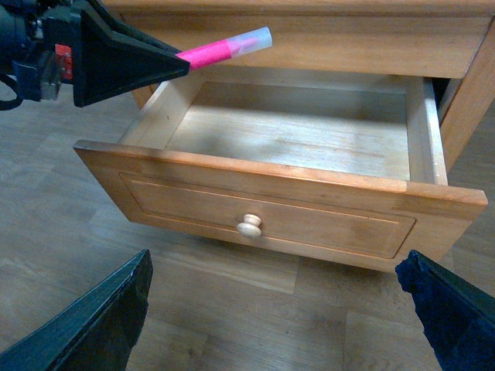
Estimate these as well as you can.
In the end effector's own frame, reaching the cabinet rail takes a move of 5.5 centimetres right, 5.4 centimetres up and 27.6 centimetres forward.
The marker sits 24.2 centimetres from the camera.
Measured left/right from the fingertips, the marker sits 3.8 centimetres left.
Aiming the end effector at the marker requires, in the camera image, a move up.
